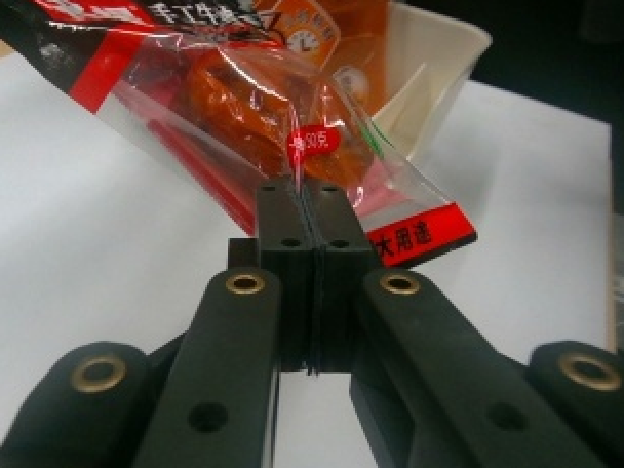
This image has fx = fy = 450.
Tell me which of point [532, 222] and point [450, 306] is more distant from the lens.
point [532, 222]
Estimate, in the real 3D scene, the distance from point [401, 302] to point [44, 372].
7.4 inches
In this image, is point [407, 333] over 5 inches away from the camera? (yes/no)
no
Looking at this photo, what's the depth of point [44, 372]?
7.5 inches
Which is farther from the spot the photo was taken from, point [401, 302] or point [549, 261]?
point [549, 261]
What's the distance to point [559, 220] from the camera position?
13.0 inches
